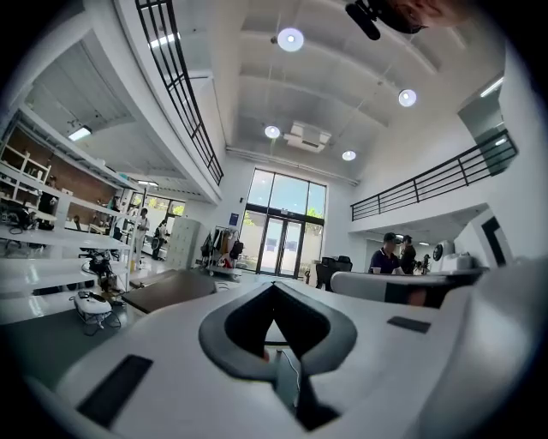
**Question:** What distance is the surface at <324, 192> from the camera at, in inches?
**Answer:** Maybe 233.9 in.

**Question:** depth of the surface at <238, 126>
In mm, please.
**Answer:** Around 4864 mm.

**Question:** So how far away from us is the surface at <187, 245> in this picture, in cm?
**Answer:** The depth is 399.4 cm.

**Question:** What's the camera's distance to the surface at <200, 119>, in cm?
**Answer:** 238.2 cm, roughly.

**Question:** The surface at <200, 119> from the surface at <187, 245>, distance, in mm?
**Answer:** It comes to 3888 mm.

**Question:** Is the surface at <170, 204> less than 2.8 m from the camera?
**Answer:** No

